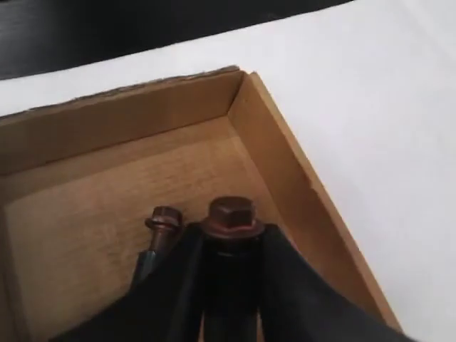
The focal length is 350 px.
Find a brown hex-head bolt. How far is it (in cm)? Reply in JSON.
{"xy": [231, 219], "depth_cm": 10.0}
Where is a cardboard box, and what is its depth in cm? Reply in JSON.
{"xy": [89, 163], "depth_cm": 19.5}
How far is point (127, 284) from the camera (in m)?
0.172
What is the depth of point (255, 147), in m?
0.203
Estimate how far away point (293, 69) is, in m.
0.259
